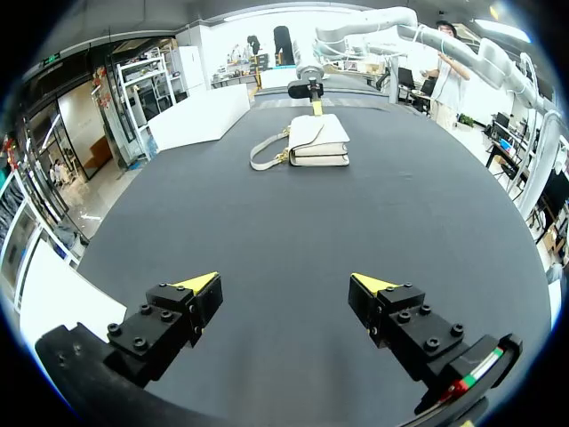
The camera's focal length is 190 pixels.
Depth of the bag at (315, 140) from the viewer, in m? 0.398 m.
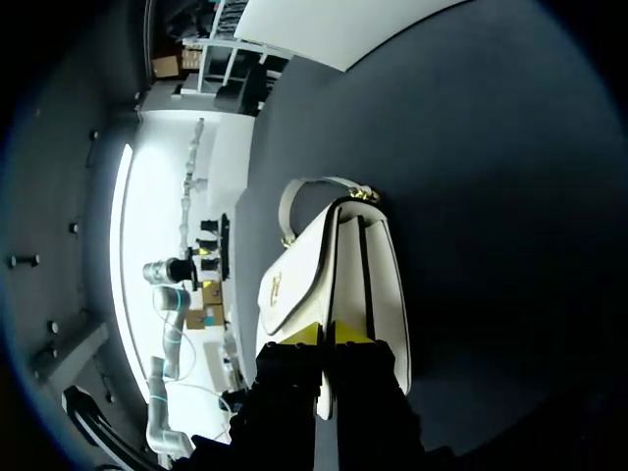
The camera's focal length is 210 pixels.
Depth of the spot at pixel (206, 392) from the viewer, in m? 2.360 m.
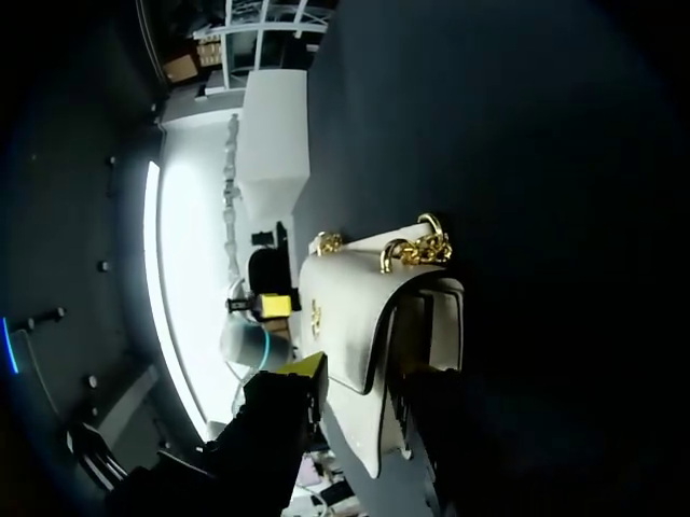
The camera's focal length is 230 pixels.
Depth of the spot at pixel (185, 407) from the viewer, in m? 2.047 m.
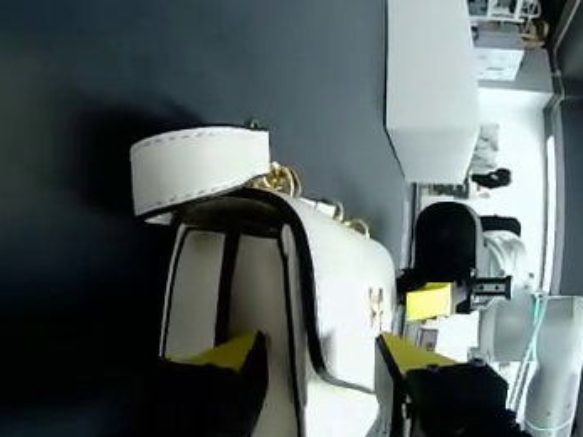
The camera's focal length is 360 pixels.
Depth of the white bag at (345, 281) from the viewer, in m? 0.136 m.
